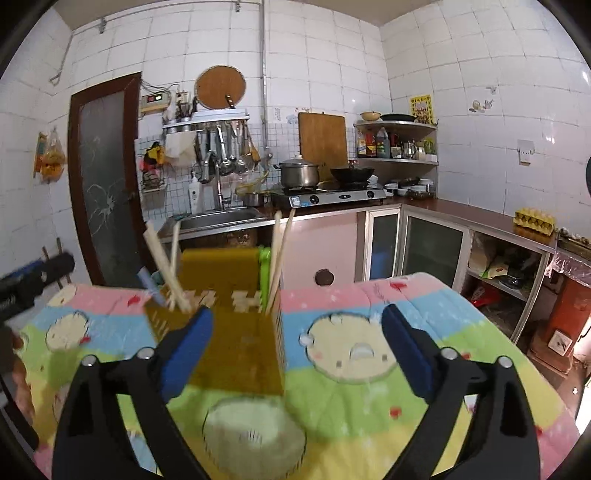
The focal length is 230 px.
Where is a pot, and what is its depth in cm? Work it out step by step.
Location: (298, 174)
Endpoints: (280, 180), (318, 168)
Span in pixels = √((318 - 280)² + (180 - 168)²) = 40 px
Physical span ≈ 24.1 cm
Depth = focal length · physical span / span in pixels = 230 · 24.1 / 40 = 138.6 cm
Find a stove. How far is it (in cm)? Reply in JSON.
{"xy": [331, 194], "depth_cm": 130.5}
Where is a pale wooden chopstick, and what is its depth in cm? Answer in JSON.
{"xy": [276, 285], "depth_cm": 24.4}
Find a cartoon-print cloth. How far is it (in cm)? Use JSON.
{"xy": [347, 414], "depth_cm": 19.4}
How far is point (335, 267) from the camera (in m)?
1.450
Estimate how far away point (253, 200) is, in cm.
149.6
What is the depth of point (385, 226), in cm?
145.2
